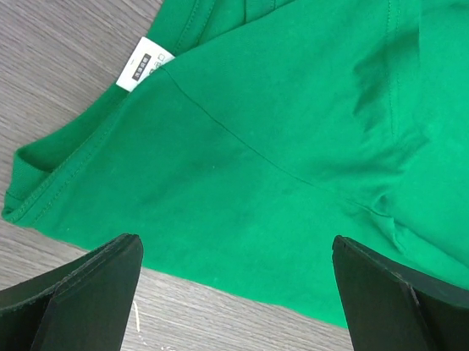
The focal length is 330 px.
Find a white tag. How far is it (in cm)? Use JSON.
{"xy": [150, 57], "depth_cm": 18.9}
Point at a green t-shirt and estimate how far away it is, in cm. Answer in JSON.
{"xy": [304, 121], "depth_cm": 23.0}
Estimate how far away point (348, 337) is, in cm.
31.4
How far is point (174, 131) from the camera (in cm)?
19.8
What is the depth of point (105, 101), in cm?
18.4
